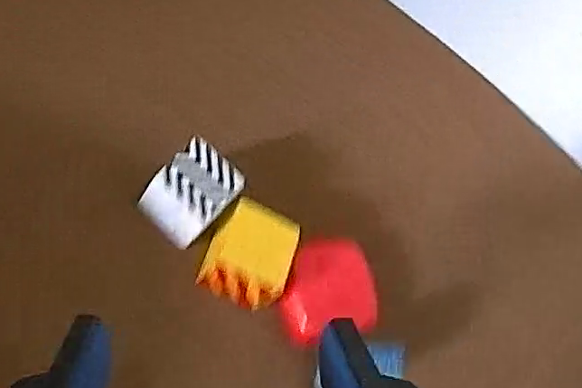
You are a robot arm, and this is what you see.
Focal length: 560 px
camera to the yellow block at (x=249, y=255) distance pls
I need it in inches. 8.8
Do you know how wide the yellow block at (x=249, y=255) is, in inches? 1.4
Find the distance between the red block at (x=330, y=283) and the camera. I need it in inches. 9.5
